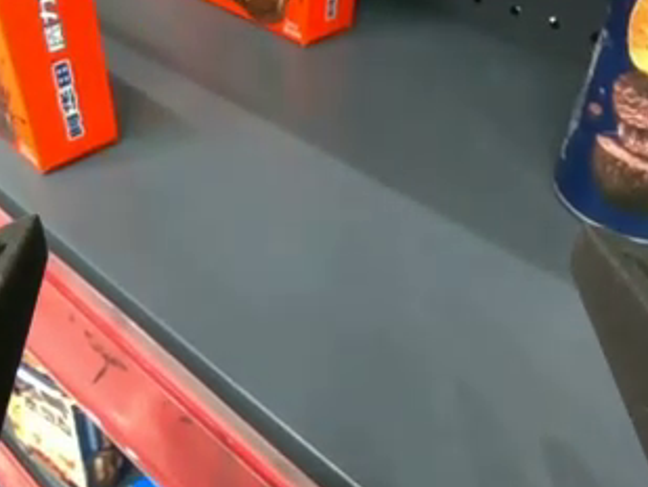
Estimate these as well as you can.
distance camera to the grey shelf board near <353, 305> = 27.3 cm
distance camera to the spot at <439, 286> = 28.1 cm
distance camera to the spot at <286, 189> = 32.0 cm
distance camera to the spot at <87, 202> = 30.7 cm
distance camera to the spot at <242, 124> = 35.4 cm
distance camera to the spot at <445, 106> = 37.1 cm
